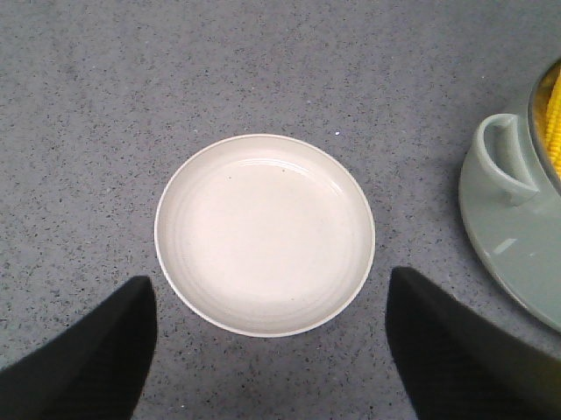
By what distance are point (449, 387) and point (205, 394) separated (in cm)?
28.9

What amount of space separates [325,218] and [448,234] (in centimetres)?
12.2

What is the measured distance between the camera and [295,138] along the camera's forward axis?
1.535 feet

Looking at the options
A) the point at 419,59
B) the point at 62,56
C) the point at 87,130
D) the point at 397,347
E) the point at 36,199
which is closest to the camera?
the point at 397,347

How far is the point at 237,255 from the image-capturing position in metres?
0.39

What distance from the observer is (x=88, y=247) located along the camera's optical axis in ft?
1.28

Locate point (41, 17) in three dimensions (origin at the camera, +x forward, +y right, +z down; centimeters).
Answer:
(52.6, -27.2, -20.9)

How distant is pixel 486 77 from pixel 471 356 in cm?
54.3

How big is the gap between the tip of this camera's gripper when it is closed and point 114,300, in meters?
0.04

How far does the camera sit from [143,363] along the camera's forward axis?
0.359ft

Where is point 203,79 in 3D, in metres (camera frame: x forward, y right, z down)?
(0.500, -0.076, -0.129)

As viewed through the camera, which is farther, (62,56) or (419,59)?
(419,59)

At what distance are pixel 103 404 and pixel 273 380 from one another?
0.28 meters

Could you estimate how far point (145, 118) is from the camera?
0.47m

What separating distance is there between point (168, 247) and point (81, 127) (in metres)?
0.17

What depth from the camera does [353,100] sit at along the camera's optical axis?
0.50 m

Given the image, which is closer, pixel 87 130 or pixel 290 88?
pixel 87 130

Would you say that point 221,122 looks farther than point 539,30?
No

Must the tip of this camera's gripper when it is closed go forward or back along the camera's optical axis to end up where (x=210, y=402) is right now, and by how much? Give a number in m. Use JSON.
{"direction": "forward", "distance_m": 0.215}

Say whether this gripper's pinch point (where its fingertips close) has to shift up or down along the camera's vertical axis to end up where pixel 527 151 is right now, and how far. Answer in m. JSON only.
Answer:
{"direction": "up", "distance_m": 0.060}

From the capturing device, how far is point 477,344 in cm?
8.1

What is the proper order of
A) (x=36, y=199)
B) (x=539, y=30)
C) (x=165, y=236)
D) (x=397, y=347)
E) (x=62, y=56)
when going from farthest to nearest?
(x=539, y=30) > (x=62, y=56) > (x=36, y=199) > (x=165, y=236) > (x=397, y=347)

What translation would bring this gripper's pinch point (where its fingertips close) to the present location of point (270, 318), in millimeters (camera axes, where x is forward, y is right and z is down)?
(238, 0, 74)

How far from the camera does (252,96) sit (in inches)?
19.38

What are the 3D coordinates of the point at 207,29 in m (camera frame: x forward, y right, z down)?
(0.541, -0.077, -0.200)

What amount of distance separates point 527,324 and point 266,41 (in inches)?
16.11

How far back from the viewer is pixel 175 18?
1.788ft
